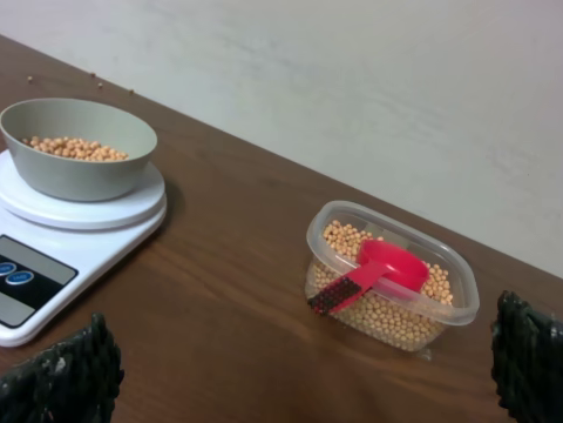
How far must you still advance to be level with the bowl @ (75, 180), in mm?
The axial distance from the jaws to the bowl @ (75, 180) is 199 mm.
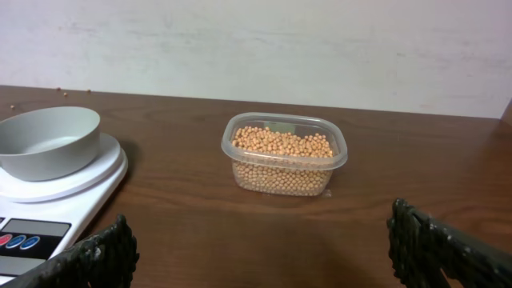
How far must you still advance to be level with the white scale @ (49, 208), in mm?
The axial distance from the jaws to the white scale @ (49, 208) is 154 mm.
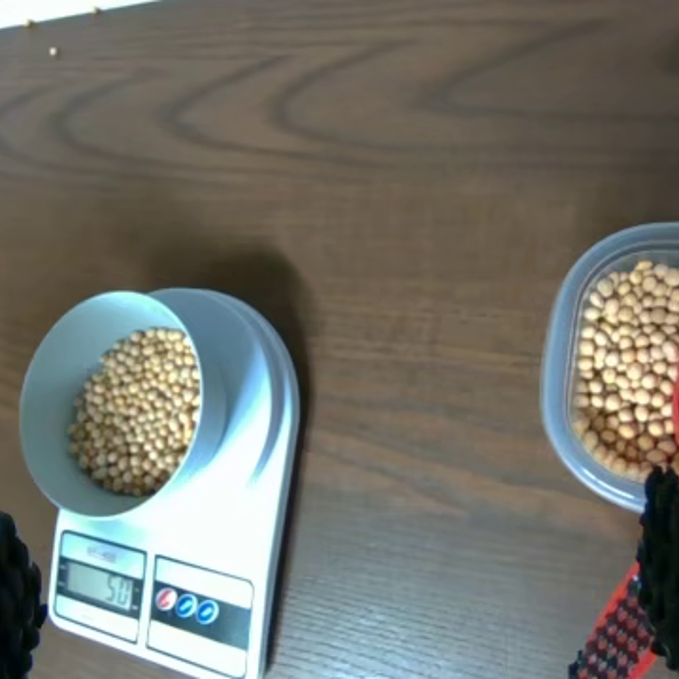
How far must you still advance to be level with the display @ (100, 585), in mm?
The axial distance from the jaws to the display @ (100, 585) is 206 mm.
